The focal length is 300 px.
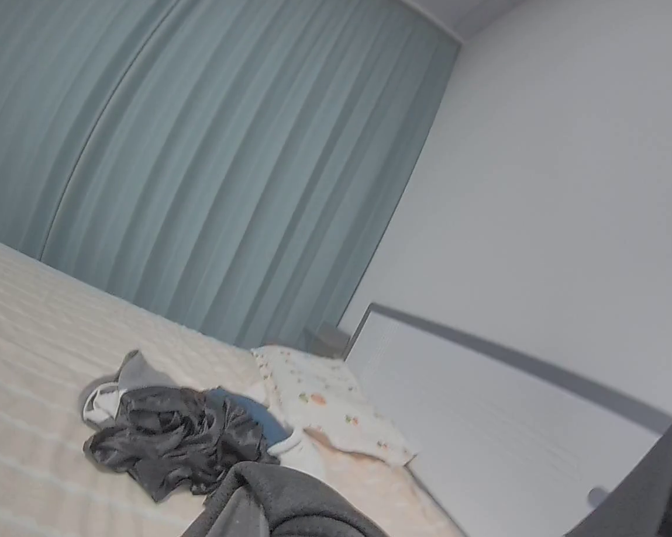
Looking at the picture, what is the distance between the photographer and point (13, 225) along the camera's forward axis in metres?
1.098

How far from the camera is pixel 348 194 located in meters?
1.789

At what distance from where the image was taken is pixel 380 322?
53.08 inches

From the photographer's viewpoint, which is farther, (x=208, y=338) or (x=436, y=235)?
(x=436, y=235)

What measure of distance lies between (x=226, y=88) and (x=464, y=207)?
1.340 m

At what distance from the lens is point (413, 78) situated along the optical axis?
75.41 inches

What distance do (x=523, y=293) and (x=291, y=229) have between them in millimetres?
1192

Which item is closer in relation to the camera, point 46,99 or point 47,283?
point 47,283

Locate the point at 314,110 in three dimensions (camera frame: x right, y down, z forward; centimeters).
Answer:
(-9.1, -90.9, 169.4)

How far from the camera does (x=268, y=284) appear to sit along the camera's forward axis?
1.660 m

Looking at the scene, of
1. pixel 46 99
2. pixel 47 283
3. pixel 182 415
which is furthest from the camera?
pixel 46 99

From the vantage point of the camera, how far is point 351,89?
177.0 centimetres

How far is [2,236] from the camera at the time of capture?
1068mm

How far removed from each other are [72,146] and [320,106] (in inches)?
54.34

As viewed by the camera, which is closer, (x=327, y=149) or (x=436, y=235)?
(x=436, y=235)

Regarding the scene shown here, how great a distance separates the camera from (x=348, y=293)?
5.974 ft

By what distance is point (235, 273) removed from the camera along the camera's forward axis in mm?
1566

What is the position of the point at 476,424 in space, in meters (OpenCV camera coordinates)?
(0.377, 0.375, 0.692)

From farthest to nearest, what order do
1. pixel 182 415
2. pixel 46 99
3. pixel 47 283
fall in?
pixel 46 99 > pixel 47 283 > pixel 182 415

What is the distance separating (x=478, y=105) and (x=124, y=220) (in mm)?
1939

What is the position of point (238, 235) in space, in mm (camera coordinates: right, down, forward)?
(-504, -187, 1564)

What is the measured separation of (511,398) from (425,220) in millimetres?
1009

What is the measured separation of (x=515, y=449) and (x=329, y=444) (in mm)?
455
